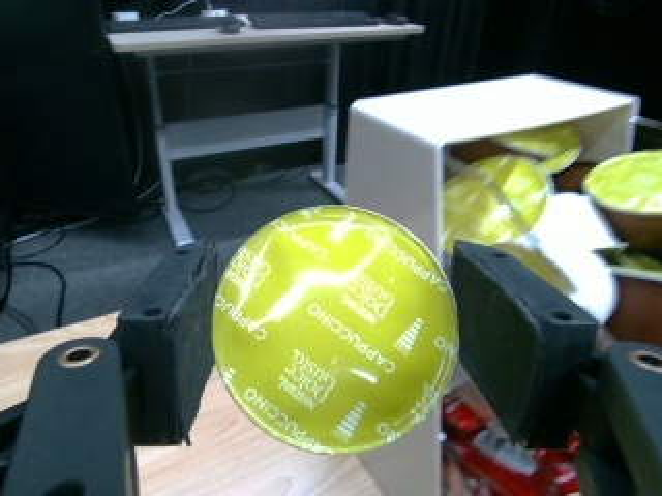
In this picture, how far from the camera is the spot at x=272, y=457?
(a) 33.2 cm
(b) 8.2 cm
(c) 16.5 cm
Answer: a
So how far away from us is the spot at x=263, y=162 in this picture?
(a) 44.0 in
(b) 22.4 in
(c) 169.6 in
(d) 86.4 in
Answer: d
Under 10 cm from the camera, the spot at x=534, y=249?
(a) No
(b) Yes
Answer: a
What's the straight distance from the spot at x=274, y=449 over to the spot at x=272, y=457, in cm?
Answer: 0.7 cm
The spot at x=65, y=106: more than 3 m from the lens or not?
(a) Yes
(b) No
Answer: b
